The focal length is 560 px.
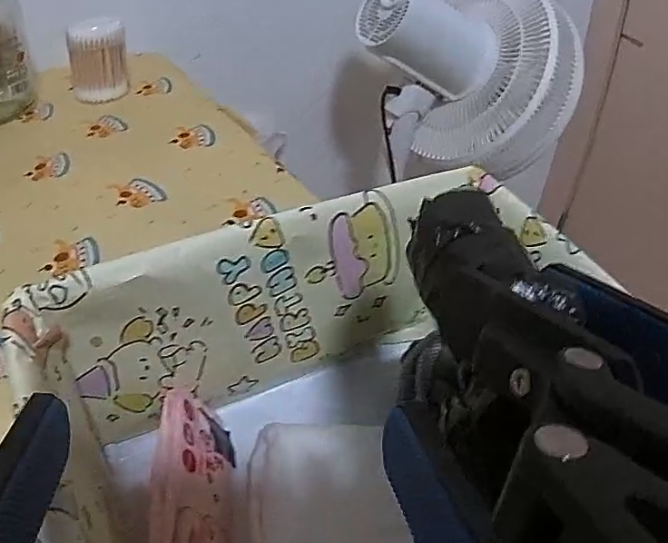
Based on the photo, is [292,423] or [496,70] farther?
[496,70]

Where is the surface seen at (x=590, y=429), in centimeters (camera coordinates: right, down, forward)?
(3.7, 2.2, 7.1)

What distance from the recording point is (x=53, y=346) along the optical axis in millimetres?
155

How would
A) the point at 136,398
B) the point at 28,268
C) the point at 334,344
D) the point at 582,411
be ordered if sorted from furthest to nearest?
the point at 28,268 → the point at 334,344 → the point at 136,398 → the point at 582,411

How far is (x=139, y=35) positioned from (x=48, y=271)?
39.0cm

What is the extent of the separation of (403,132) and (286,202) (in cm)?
36.0

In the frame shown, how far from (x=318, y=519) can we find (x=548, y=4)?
626 mm

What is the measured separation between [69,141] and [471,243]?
381 millimetres

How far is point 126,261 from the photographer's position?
164mm

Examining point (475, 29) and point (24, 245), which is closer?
point (24, 245)

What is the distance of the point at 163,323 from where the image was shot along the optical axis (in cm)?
18.1

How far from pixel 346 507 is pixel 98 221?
246 millimetres

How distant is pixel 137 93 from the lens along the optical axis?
0.49m

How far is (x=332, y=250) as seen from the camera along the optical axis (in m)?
0.21

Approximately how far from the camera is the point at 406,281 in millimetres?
239

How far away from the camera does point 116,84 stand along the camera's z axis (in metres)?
0.47

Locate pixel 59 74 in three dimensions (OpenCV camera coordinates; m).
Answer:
(-0.286, -0.213, 0.517)

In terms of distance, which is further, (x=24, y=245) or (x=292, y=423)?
(x=24, y=245)

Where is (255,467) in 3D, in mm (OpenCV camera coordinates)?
(-27, 73, 198)

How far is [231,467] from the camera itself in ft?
0.68

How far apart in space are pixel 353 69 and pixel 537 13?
0.29 m

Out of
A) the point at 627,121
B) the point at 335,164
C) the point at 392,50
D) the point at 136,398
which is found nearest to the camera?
the point at 136,398

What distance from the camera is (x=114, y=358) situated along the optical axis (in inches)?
7.02
